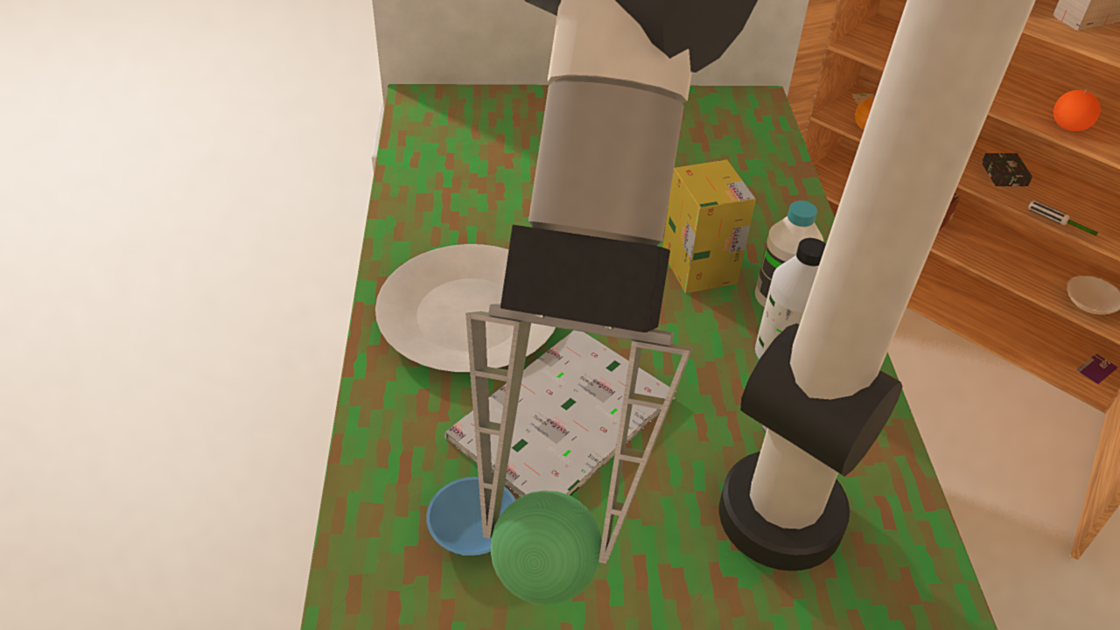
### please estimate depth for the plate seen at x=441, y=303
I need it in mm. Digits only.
1122

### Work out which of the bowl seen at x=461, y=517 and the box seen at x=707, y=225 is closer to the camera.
bowl

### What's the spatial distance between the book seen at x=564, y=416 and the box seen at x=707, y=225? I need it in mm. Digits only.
277

